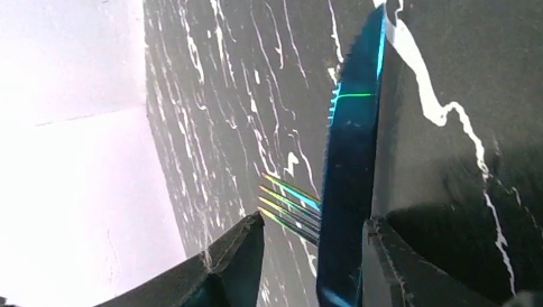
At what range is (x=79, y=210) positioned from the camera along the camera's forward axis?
88.4 cm

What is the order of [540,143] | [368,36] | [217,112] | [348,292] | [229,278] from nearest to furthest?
1. [540,143]
2. [229,278]
3. [368,36]
4. [348,292]
5. [217,112]

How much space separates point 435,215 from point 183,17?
0.306m

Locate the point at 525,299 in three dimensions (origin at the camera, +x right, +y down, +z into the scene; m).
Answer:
(0.019, 0.011, 0.034)

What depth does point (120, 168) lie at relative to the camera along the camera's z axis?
36.23 inches

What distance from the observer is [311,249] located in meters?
0.214

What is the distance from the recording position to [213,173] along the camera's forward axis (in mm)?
408

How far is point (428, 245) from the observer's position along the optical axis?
0.407ft

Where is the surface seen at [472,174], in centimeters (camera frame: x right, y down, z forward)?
(4.3, 0.4, 10.0)

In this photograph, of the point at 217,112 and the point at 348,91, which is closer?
the point at 348,91

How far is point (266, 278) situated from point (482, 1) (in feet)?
0.832

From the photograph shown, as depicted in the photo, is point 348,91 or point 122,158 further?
point 122,158

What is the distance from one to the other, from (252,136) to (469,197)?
17.2 cm

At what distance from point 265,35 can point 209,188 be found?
262 mm

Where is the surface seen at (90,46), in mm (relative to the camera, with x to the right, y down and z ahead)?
(-250, -149, 721)

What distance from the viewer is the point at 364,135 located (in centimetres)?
13.9

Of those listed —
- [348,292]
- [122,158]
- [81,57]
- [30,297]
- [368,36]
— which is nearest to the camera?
[368,36]

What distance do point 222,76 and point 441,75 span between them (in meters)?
0.211

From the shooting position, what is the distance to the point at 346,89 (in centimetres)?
13.8

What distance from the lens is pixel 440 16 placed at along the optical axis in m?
0.100

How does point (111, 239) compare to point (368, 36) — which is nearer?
point (368, 36)

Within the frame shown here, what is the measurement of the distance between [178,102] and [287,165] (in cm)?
31.6

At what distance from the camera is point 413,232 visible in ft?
0.424
